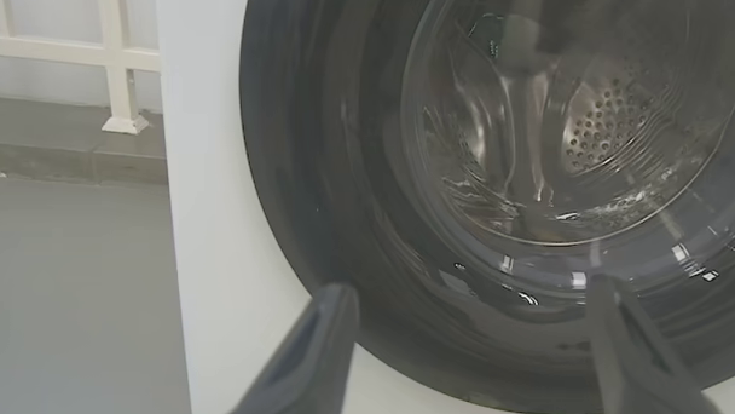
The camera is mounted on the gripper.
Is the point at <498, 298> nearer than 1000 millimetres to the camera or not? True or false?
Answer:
true
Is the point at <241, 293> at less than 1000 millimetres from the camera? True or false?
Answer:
true
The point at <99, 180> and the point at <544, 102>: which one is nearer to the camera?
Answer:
the point at <544, 102>
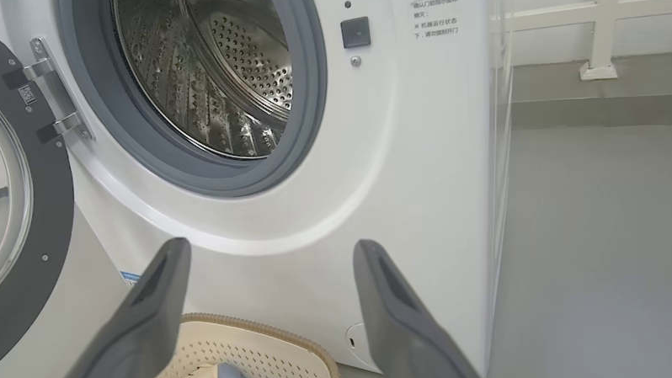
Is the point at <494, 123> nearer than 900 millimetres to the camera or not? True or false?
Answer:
true
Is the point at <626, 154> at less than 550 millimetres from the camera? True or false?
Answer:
false
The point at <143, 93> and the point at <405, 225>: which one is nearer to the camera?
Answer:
the point at <405, 225>
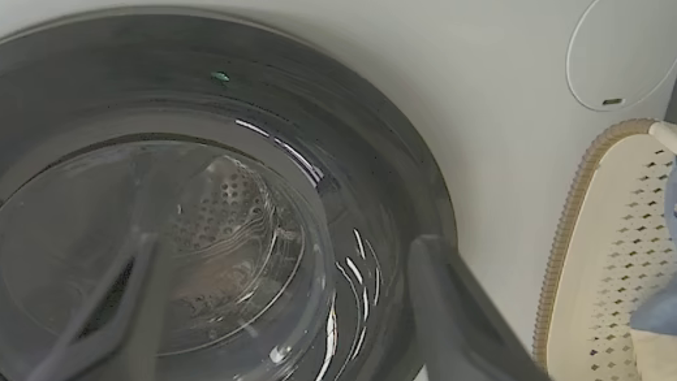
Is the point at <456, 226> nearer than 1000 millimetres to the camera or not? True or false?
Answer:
true
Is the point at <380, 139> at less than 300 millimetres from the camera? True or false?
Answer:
false
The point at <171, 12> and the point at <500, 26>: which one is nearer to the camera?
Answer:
the point at <171, 12>
